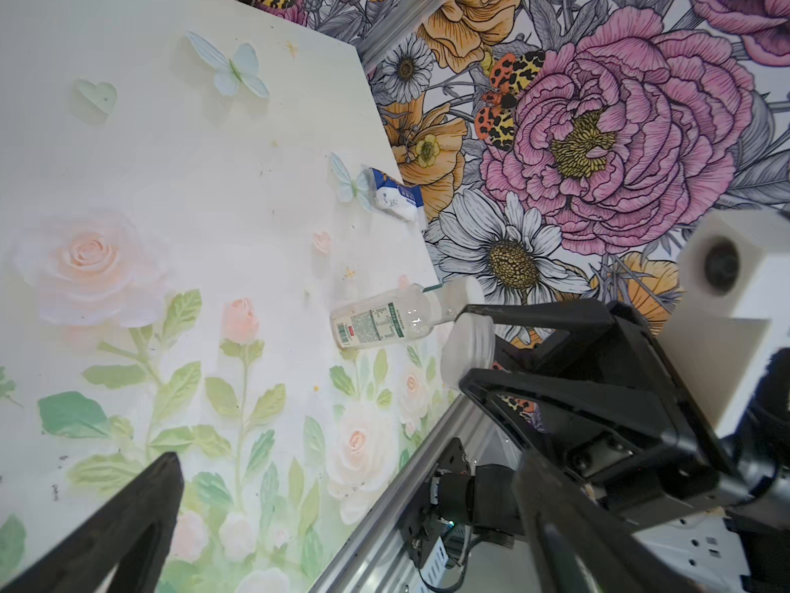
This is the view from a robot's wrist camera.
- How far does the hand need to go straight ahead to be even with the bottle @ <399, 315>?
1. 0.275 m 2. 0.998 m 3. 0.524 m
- 1.
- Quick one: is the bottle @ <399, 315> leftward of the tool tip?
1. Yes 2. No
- 2.
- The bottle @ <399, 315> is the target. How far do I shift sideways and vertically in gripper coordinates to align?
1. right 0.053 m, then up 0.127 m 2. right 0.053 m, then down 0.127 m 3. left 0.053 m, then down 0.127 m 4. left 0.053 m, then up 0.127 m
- 2.
